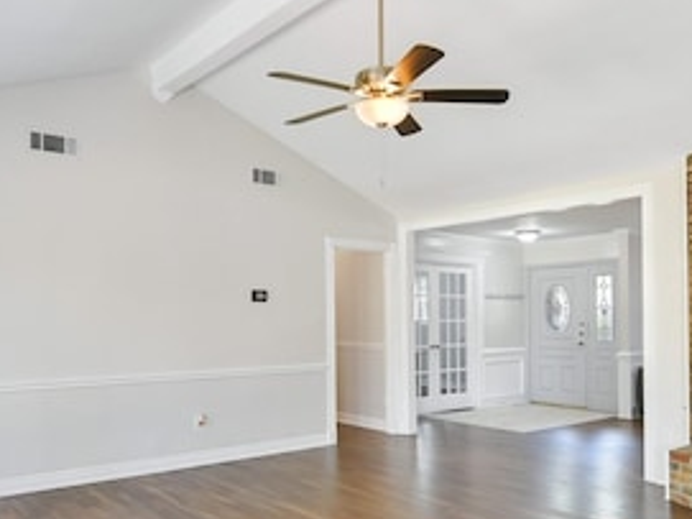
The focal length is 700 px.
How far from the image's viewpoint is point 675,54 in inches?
165

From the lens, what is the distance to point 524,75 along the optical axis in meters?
4.74

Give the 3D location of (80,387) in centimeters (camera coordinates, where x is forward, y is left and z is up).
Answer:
(547, 211, -103)

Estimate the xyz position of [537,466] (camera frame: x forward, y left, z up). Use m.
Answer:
(5.79, -1.62, -1.76)

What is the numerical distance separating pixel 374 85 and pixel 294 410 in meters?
4.09

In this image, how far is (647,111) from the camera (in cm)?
473

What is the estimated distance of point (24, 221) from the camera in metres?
5.32

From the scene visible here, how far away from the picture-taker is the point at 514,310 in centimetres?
1007

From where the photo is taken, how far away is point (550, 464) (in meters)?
5.89

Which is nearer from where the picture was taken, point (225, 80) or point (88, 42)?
point (88, 42)

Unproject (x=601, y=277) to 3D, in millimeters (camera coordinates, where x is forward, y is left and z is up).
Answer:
(9249, -3366, -267)

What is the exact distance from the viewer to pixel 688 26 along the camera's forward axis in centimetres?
396

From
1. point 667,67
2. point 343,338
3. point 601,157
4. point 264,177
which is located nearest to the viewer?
point 667,67

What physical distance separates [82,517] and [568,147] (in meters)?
4.37

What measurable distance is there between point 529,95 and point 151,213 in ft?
10.4

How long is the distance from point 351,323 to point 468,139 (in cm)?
323

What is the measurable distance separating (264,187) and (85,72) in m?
1.87

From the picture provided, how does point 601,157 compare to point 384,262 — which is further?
point 384,262

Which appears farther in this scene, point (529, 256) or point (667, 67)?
point (529, 256)

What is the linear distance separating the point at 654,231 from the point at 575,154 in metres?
0.83

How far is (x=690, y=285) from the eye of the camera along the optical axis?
16.4ft

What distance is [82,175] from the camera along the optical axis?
5.63 metres

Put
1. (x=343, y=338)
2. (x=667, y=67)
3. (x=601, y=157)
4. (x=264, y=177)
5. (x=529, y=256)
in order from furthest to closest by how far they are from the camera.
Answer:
(x=529, y=256) > (x=343, y=338) > (x=264, y=177) > (x=601, y=157) > (x=667, y=67)
